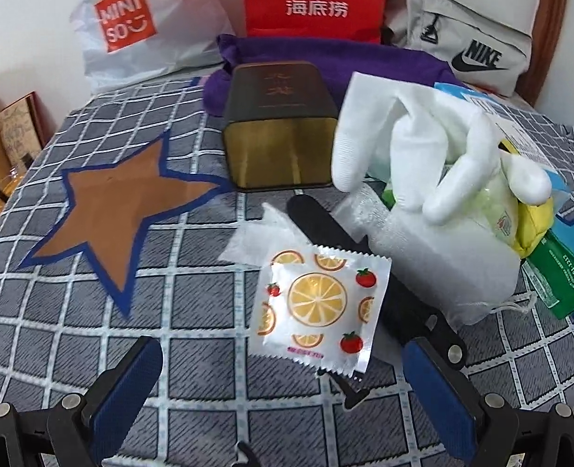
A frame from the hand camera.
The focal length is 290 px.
[INFO] far object the point at (218, 32) vs the point at (80, 303): The point at (218, 32)
[INFO] far object the point at (175, 159) vs the point at (346, 244): The point at (175, 159)
[INFO] the point at (479, 370) depth from viewpoint: 131 millimeters
[INFO] camera-to-point at (190, 389) distance: 127 millimeters
[INFO] lens-to-point at (427, 299) distance: 143 millimeters
